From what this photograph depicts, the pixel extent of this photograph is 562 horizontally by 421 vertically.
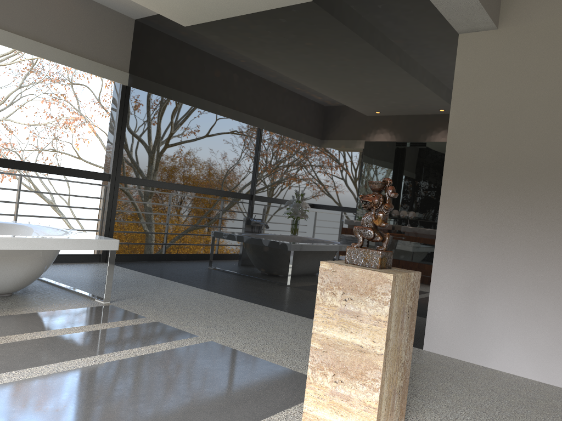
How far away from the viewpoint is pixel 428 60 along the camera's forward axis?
12.0 ft

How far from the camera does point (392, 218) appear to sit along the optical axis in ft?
12.3

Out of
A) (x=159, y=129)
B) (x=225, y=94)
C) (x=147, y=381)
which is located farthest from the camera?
(x=159, y=129)

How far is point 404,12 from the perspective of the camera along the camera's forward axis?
3815mm

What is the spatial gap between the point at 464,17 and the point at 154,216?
3701mm

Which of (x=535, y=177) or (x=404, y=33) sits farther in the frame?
(x=404, y=33)

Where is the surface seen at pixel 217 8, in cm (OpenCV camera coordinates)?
(-62, -194, 478)

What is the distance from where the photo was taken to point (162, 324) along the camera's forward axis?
3.40 metres

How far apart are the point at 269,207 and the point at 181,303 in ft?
3.77

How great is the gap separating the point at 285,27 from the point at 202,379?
3309 millimetres

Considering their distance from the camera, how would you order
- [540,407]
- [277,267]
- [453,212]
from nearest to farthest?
1. [540,407]
2. [453,212]
3. [277,267]

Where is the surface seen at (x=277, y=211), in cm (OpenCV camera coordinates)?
(-3, 5, 441)

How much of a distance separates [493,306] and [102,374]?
2466 millimetres

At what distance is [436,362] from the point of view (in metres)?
3.23

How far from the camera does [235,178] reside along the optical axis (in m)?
4.76

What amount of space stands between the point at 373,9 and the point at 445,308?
2.44 metres

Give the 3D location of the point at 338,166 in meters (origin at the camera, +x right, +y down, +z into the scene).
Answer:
(0.48, -0.33, 4.07)

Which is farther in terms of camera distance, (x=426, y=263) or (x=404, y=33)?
(x=404, y=33)

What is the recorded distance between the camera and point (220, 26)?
199 inches

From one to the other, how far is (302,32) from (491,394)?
10.7 ft

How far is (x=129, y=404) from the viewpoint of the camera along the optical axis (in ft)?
6.72

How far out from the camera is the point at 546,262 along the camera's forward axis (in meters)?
3.10

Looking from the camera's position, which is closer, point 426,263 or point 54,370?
point 54,370
